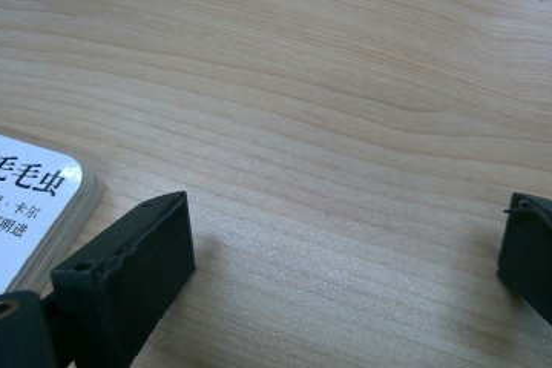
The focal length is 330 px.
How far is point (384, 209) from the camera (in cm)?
10.5
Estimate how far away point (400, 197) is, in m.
0.106
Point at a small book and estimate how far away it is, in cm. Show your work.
Pixel: (46, 187)
Edges: (46, 149), (46, 281)
Size in pixels = 281 − 149 = 132 px
Real size ≈ 4.0 cm
Depth = focal length × real size ÷ size in pixels = 330 × 4.0 ÷ 132 = 10.0 cm
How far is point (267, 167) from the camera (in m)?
0.112
